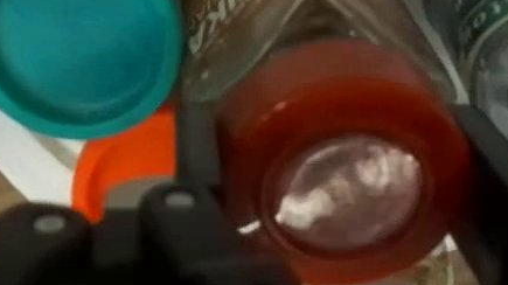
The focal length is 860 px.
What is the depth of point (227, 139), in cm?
14.9
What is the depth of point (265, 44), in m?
0.166
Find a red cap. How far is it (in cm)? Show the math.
Pixel: (339, 132)
Opposite edges: (245, 77), (438, 241)
Span in pixels = √((438 - 245)² + (241 - 77)²) = 253 px
Real span ≈ 4.4 cm
Depth = focal length × real span / span in pixels = 860 × 4.4 / 253 = 15.0 cm
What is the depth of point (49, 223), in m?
0.117
